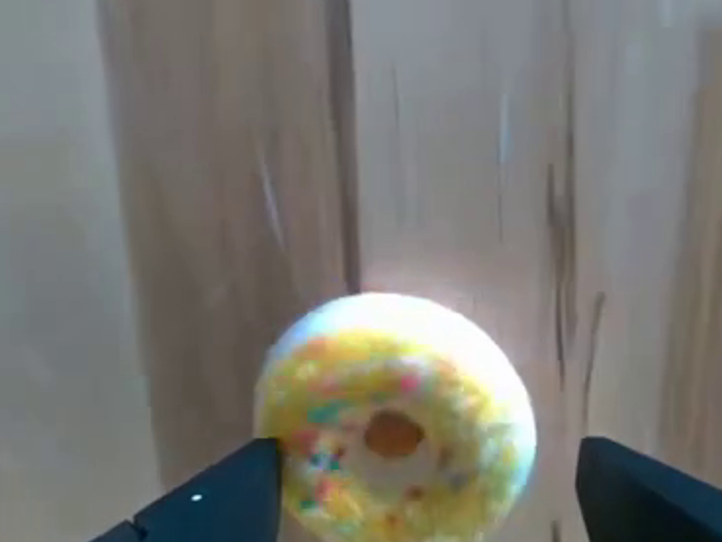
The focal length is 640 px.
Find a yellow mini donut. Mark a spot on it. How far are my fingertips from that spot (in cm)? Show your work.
Where the fingertips would meet: at (439, 465), depth: about 10.9 cm
Yellow mini donut: at (396, 451), depth: about 11.3 cm
Ahead = object depth - fingertip depth = 11.3 - 10.9 = 0.4 cm
Right of the fingertips: about -0.7 cm
Down from the fingertips: about -0.2 cm
Total distance = sqrt(ahead^2 + right^2 + down^2) = sqrt(0.4^2 + (-0.7)^2 + (-0.2)^2) = 0.8 cm
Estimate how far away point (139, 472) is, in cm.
14.1
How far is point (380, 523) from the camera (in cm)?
11.5
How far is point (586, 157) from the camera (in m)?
0.11
